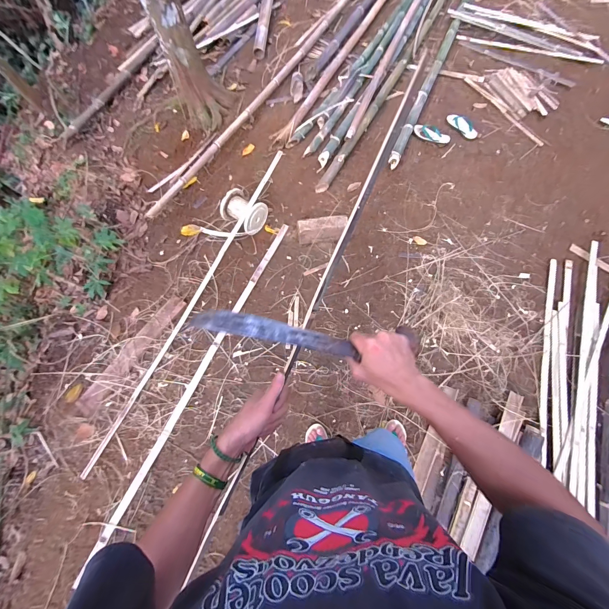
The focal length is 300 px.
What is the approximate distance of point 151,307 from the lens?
166.0cm

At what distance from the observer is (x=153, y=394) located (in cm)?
148.2

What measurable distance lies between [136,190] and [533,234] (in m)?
2.51

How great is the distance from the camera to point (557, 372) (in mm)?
1442

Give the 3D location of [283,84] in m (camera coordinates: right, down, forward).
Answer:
(-0.153, -1.590, 2.153)

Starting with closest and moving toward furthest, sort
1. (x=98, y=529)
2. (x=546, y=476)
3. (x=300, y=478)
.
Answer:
1. (x=546, y=476)
2. (x=300, y=478)
3. (x=98, y=529)

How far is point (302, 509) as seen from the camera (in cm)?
36.6

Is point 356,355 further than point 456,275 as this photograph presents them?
No

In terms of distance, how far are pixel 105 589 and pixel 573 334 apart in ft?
6.50

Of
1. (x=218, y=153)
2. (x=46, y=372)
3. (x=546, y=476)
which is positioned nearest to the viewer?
(x=546, y=476)

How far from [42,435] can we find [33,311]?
96.9 cm

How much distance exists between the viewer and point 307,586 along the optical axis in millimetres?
241

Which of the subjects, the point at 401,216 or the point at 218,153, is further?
the point at 218,153

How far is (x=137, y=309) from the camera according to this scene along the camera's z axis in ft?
5.52

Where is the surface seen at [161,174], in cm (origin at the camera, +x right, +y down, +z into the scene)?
(-95.9, -86.8, 199.5)

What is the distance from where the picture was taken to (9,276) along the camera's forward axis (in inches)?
81.61

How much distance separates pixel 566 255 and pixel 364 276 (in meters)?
1.13

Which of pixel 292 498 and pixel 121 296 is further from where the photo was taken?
pixel 121 296

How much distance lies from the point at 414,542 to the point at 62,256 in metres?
2.17

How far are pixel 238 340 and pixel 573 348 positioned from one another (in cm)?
168.2

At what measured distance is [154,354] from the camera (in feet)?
5.06

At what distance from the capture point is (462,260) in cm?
168.4

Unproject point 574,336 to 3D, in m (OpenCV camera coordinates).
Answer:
(1.360, 0.162, 1.504)
